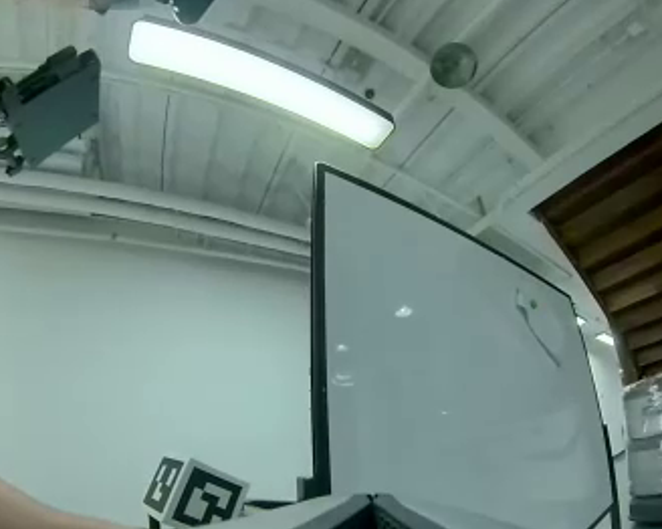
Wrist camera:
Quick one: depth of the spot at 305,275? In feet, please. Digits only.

8.5

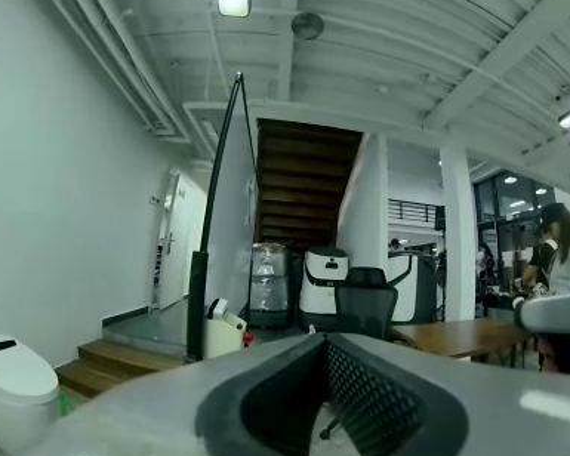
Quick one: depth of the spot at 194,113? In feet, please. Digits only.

7.3

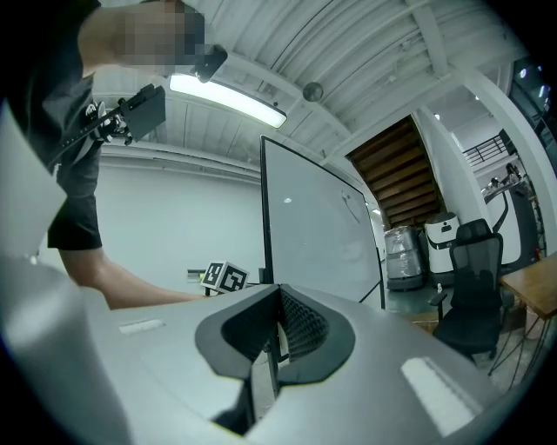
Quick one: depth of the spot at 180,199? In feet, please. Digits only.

5.5

